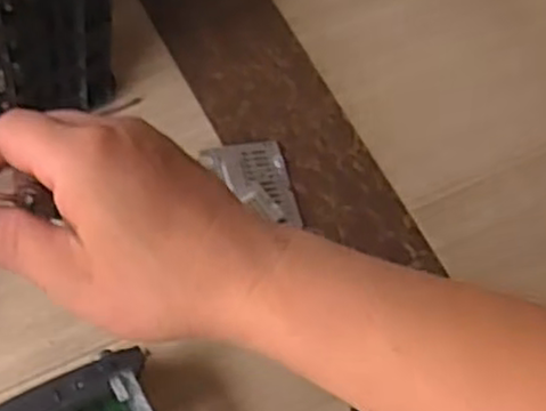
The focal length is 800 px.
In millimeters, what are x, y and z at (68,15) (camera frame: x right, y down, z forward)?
(-194, -180, 760)

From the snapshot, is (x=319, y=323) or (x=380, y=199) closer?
(x=319, y=323)

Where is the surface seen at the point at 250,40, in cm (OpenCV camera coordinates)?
(-3.0, -19.8, 99.7)

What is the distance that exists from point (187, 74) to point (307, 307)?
722 mm

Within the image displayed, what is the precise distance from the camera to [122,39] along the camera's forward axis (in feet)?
3.169

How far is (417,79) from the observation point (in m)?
1.002

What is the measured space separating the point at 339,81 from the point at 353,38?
0.063m

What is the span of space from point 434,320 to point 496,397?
0.102 ft

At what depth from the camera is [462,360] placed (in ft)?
0.890

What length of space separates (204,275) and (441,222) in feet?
2.241

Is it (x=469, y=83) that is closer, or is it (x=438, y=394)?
(x=438, y=394)

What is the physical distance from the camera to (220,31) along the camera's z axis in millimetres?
990

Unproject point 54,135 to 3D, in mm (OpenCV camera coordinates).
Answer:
(-81, -26, 293)

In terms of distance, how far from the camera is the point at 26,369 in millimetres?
761

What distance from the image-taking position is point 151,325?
288 mm

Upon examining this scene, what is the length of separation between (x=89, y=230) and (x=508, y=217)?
2.467 feet

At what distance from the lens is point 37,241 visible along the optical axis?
0.962 feet

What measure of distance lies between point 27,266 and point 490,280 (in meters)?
0.723

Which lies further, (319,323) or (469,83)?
(469,83)

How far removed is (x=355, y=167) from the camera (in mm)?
946

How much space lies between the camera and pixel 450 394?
27.4cm
